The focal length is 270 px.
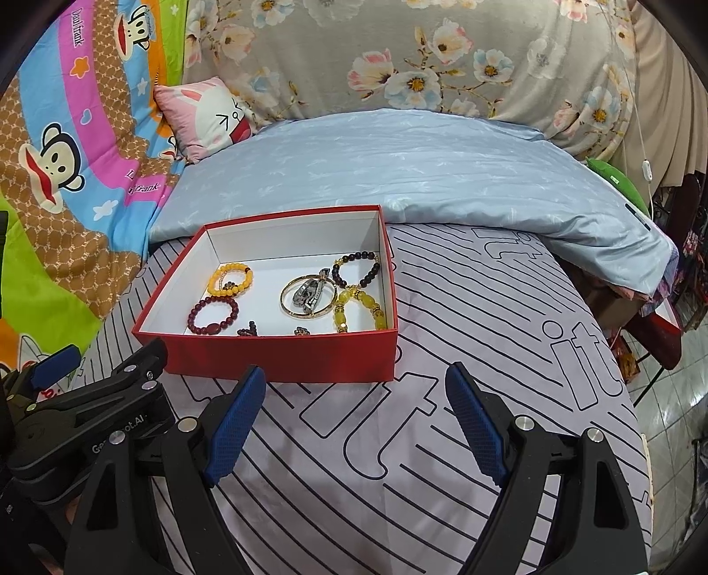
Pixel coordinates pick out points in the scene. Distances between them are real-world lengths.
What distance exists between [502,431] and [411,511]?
12.5 centimetres

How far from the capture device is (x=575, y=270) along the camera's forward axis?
0.40 metres

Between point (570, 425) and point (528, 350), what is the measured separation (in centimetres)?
8.4

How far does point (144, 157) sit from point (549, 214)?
3.100ft

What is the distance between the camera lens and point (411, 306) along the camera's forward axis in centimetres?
27.1

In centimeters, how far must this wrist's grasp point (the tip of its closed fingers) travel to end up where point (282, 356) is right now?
8.0

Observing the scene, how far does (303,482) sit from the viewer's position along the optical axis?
6.28 inches

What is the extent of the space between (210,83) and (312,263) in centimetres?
99.8

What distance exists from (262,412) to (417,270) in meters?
0.22

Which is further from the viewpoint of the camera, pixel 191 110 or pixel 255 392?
pixel 191 110

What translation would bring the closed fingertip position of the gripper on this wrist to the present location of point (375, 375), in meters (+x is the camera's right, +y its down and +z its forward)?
(0.015, 0.024, 0.079)

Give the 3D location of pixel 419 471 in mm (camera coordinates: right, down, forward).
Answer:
(45, 122, 161)

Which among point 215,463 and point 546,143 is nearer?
point 215,463

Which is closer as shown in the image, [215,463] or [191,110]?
[215,463]

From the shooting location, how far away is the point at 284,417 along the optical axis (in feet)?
0.65

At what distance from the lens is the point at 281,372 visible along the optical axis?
0.677ft

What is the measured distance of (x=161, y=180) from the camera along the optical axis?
0.49 metres

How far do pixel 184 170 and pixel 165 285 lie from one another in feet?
2.24

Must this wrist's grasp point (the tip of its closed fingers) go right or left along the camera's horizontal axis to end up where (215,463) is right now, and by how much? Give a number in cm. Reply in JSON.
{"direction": "left", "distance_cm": 4.1}

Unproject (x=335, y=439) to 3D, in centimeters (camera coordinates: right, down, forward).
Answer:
(-1.5, 10.6, 18.4)

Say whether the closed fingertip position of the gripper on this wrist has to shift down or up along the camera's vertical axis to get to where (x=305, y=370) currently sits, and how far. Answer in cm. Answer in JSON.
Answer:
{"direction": "down", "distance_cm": 2.0}

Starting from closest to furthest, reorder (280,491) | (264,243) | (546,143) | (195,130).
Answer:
(280,491)
(264,243)
(195,130)
(546,143)

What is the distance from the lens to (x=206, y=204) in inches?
16.99

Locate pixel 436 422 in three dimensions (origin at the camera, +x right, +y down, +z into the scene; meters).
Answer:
(0.061, 0.095, 0.186)

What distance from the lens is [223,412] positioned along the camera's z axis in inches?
3.11

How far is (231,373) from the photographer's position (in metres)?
0.21

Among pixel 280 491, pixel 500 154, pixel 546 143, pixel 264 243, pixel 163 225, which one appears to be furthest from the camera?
pixel 546 143
